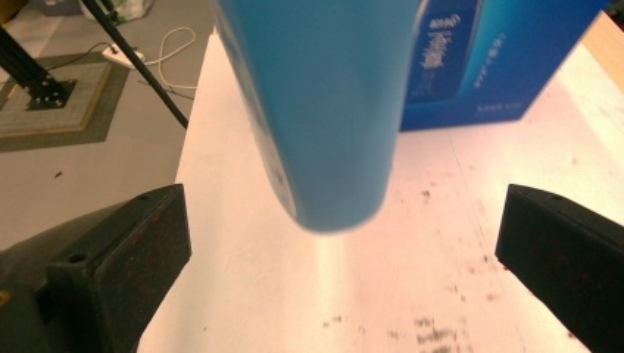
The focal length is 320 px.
1. closer one? point (537, 208) / point (524, 47)
Point (537, 208).
2. closer one? point (237, 152) / point (252, 277)
Point (252, 277).
3. closer one? point (202, 152) / point (537, 262)
Point (537, 262).
